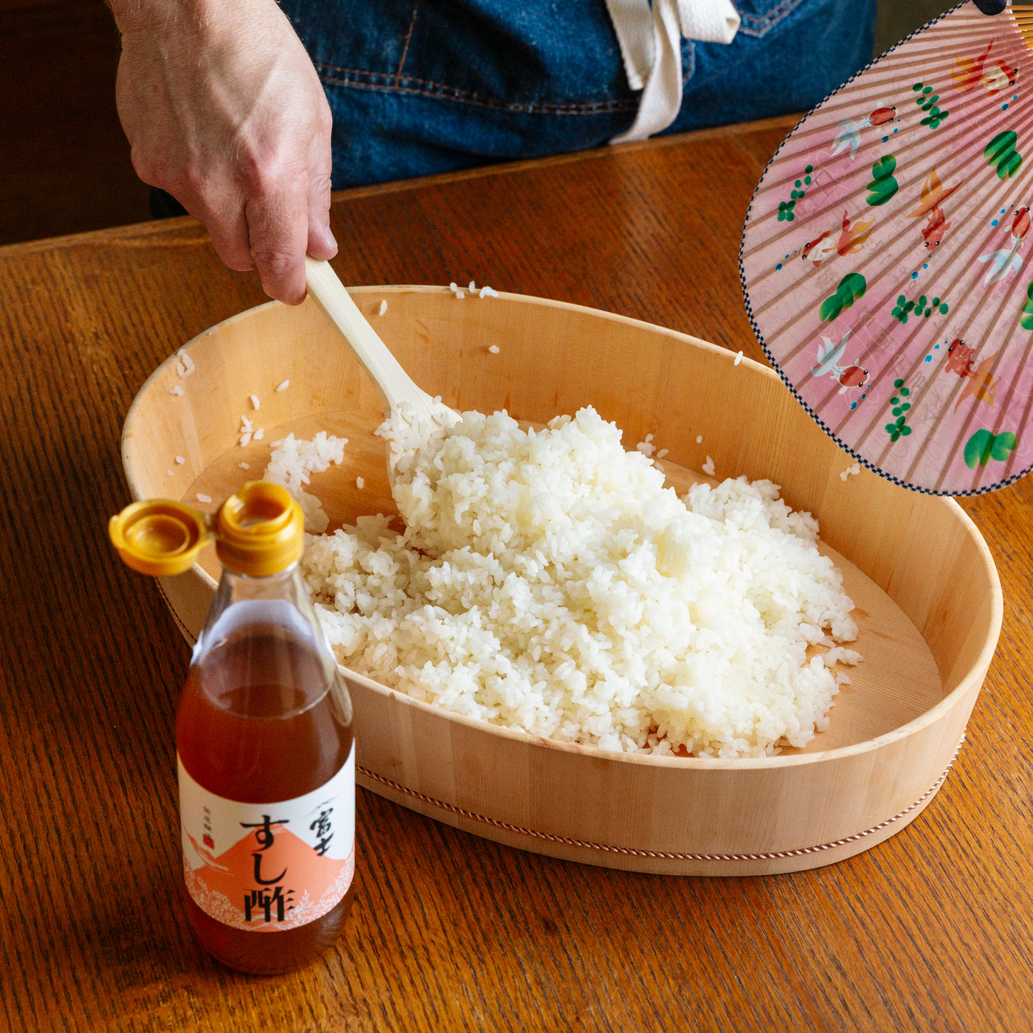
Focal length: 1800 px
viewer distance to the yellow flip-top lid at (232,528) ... 57.9 centimetres
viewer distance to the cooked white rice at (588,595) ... 79.0 centimetres
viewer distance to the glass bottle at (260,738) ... 64.3 centimetres
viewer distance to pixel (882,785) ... 73.0 centimetres
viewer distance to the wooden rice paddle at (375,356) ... 90.2 centimetres
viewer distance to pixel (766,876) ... 75.4 centimetres
